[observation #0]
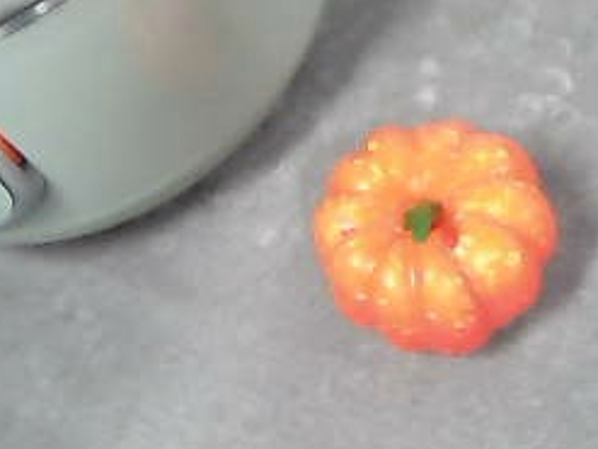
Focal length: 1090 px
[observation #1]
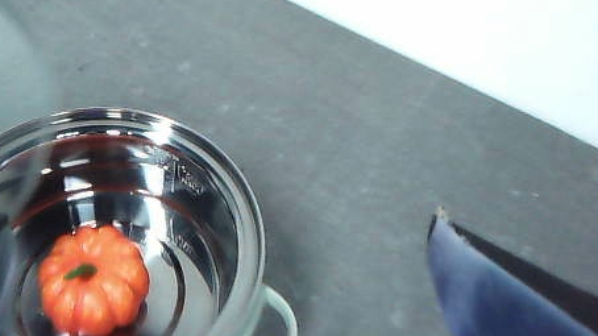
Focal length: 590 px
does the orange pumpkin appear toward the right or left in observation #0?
Right
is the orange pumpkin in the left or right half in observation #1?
Left
